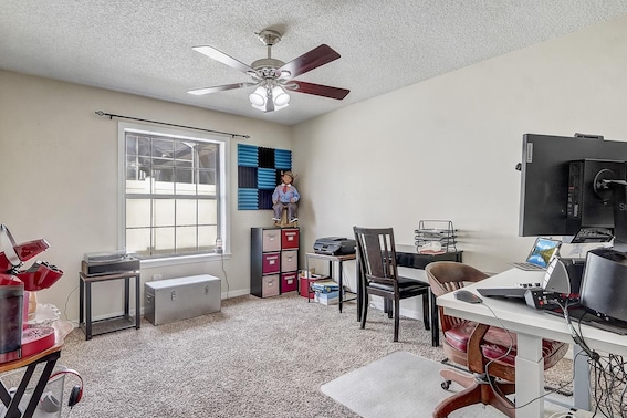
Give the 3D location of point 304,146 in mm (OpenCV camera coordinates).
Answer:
(-141, -969, 5148)

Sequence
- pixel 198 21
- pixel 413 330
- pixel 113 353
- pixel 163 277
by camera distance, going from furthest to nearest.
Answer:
pixel 163 277 → pixel 413 330 → pixel 113 353 → pixel 198 21

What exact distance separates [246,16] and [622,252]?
7.97 feet

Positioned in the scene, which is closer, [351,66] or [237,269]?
[351,66]

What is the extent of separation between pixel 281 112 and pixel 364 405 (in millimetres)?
3694

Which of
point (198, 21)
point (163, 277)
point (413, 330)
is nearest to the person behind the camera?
point (198, 21)

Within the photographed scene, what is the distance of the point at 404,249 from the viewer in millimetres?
3483

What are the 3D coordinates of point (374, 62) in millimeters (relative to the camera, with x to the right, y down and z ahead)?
(567, -1371, 3118)

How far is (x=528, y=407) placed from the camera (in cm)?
129

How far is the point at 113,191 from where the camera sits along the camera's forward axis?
12.2ft

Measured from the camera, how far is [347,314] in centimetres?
378

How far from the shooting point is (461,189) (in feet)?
11.0

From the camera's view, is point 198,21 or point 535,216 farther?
point 198,21

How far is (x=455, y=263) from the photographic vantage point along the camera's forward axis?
7.40 ft

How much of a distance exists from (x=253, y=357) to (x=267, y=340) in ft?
1.23

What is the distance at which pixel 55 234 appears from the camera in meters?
3.35

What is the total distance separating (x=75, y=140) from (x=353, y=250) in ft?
10.9

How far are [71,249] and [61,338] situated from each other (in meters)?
2.65

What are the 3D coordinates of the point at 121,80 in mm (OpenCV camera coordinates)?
(-1999, -1337, 3392)

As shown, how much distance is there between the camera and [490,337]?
6.03 feet

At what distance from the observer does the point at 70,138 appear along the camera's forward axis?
11.3 feet

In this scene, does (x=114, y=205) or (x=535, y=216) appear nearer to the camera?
(x=535, y=216)

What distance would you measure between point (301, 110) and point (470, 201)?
2.49m
